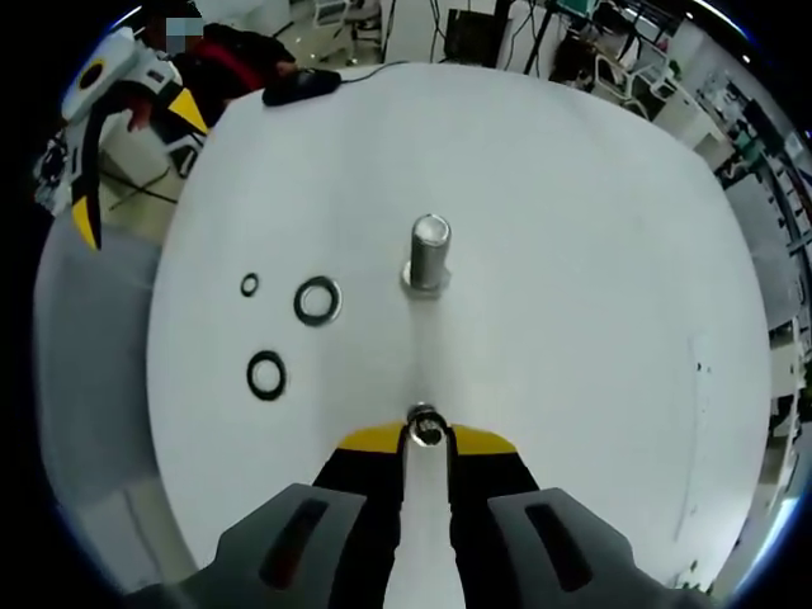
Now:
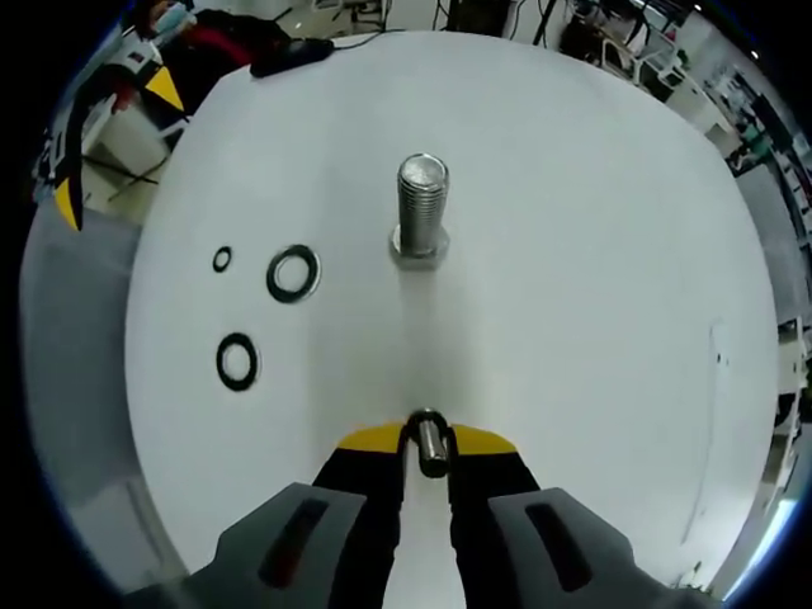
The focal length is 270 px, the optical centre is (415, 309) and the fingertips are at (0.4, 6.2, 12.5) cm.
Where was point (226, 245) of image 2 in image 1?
[252, 272]
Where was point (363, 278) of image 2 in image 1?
[378, 306]
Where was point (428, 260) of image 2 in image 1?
[433, 292]
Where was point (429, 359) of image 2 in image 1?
[432, 371]
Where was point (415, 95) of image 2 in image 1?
[420, 131]
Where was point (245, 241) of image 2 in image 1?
[269, 269]
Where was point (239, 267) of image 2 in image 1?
[266, 293]
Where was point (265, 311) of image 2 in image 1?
[293, 333]
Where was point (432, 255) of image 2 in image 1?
[436, 288]
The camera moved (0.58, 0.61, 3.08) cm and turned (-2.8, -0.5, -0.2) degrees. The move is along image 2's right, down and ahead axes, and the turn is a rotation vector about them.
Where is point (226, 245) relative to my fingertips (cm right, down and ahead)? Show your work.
Same point in image 1: (252, 272)
Lens distortion: too large to triangulate
Depth ≈ 14.7 cm
Right of the camera ≈ -12.9 cm
Down from the camera ≈ -4.4 cm
Offset = (right, down, depth) - fingertips = (-12.9, -4.4, 14.7) - (0.4, 6.2, 12.5) = (-13.3, -10.6, 2.2) cm
Between the fingers? no
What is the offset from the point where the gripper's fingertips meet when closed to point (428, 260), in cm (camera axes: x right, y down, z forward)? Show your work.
Same point in image 1: (433, 292)
Lens distortion: small
With the camera's turn undone = (433, 292) rotated by (2.8, 0.5, 0.2) degrees = (436, 279)
Disparity in y = 279 - 260 = 19 px
Pixels from centre = 279 - 309 = -30 px
Depth = (focal length × move down - pixels from centre × move ahead) / disparity = (270 × 0.61 - (-30) × 3.08) / 19 = (164.7 - (-92.4)) / 19 = 257.1 / 19 = 13.5 cm
Right of the camera = (x - centre x) × depth / focal length = (428 - 415) × 13.5 / 270 = 0.7 cm
Down from the camera = (y - centre y) × depth / focal length = (260 - 309) × 13.5 / 270 = -2.5 cm
Offset = (right, down, depth) - fingertips = (0.7, -2.5, 13.5) - (0.4, 6.2, 12.5) = (0.3, -8.7, 1.0) cm
Between the fingers? no
